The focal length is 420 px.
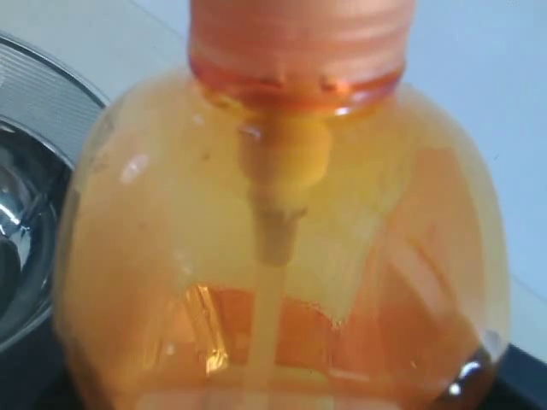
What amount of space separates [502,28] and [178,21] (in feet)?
1.083

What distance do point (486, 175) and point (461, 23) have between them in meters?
0.152

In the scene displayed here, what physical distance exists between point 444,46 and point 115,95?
0.973 ft

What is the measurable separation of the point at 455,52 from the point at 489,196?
150mm

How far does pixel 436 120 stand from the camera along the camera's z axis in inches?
16.53

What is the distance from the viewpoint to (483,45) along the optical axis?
374 mm

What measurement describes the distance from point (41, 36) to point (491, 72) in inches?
15.77

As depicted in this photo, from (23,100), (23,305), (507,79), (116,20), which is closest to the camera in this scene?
(23,305)

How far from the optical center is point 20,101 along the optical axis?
25.1 centimetres

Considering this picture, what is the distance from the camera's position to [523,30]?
357 mm

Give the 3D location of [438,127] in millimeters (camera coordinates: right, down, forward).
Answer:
(165, -60, 420)

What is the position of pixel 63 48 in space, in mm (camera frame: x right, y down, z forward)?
(-185, -124, 377)

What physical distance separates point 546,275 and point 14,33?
574 millimetres

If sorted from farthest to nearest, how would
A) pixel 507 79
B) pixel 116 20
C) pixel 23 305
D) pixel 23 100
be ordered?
pixel 116 20
pixel 507 79
pixel 23 100
pixel 23 305

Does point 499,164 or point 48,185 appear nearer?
point 48,185

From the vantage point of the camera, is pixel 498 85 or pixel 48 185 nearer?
pixel 48 185

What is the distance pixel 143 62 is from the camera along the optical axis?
41.8cm

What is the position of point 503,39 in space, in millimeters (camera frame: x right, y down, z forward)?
(199, -128, 366)

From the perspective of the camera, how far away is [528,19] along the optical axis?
0.352 m

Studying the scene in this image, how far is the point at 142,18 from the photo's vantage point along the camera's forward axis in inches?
18.48

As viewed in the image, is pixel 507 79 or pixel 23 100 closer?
pixel 23 100

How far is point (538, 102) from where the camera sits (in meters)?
0.382

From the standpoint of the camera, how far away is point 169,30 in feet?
1.576
